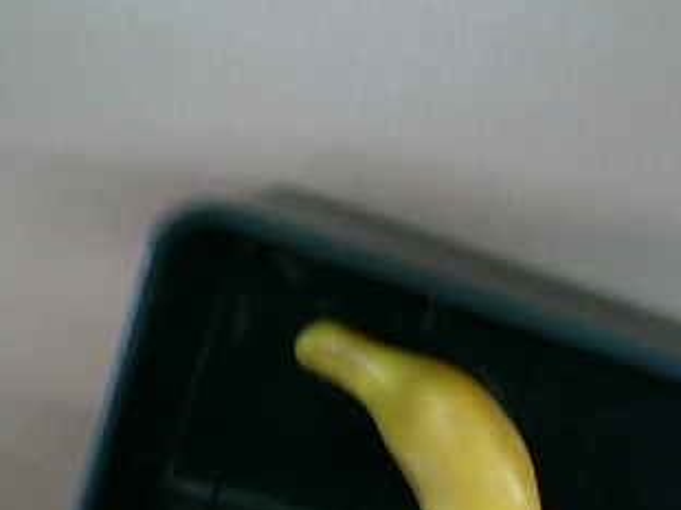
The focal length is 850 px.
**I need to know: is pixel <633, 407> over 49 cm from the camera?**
nope

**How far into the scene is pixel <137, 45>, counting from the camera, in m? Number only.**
0.264

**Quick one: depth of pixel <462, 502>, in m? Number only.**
0.256

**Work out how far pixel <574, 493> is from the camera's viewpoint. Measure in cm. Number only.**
29.3

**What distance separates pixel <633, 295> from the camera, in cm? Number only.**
27.8

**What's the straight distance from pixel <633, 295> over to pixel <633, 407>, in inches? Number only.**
1.5

